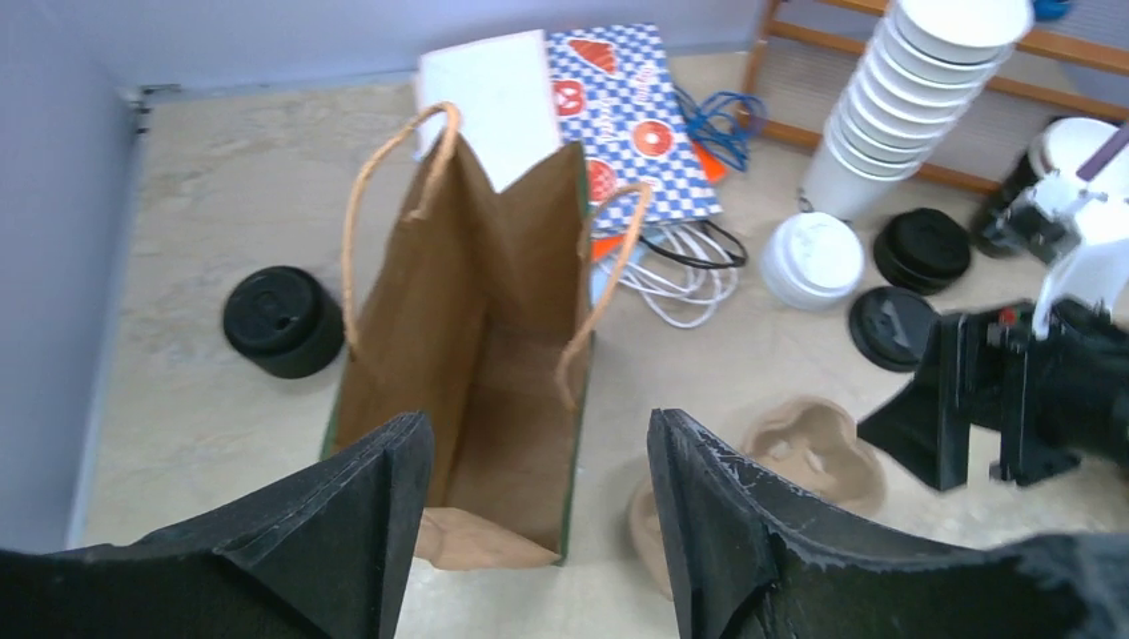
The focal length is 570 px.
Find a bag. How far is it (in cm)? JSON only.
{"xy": [467, 338], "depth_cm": 45.1}
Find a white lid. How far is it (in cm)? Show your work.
Pixel: (824, 246)
Edge pixels: (786, 239), (863, 266)
Size in the image = sqrt((863 - 786)^2 + (266 - 239)^2) = 82 px
Real size ≈ 7.9 cm
Distance = focal length * real size / size in the image = 570 * 7.9 / 82 = 54.9 cm
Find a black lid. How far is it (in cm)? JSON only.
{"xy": [891, 316], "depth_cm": 55.1}
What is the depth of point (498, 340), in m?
0.53
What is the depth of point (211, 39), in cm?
61.9
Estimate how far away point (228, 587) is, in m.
0.06
